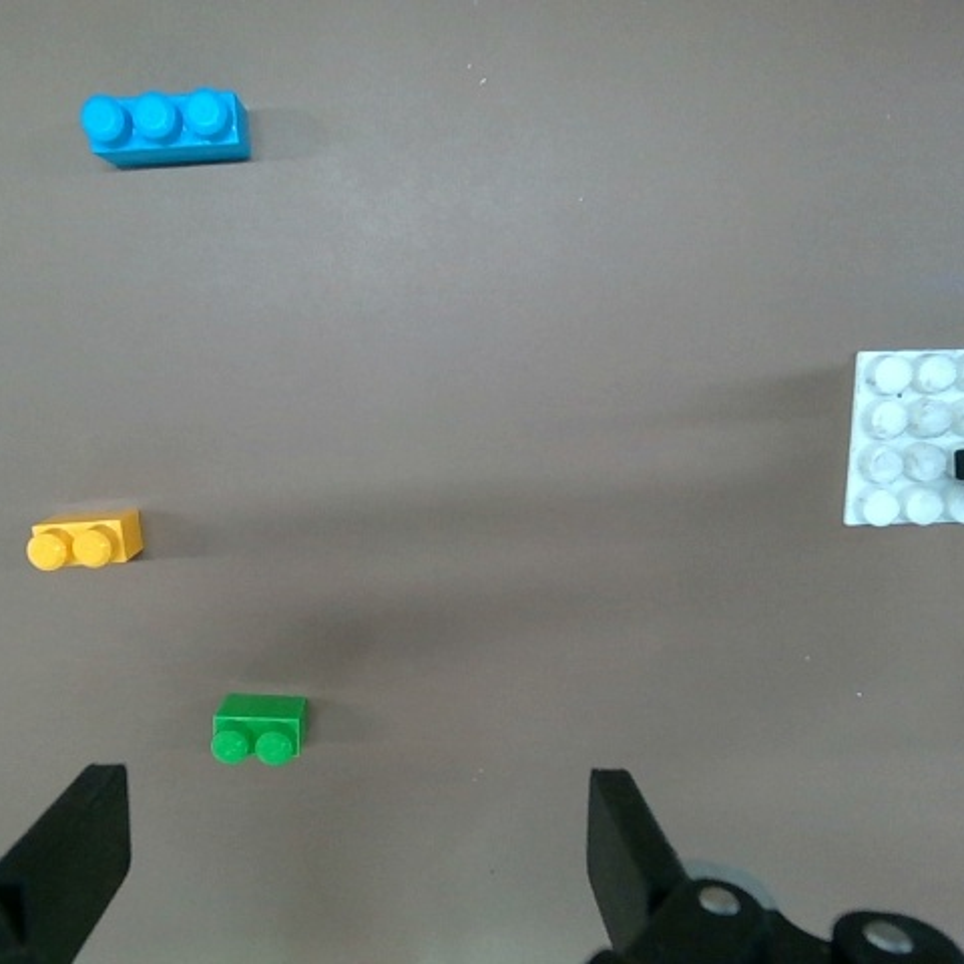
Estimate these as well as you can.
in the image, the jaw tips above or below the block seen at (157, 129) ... below
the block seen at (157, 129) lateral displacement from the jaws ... 6 in to the left
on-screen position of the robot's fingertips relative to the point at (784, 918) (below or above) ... above
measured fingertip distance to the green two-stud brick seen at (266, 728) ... 17 in
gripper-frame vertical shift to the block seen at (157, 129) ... 10 in up
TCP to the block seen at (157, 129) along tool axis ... 13 in
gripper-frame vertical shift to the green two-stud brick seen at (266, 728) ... 6 in down
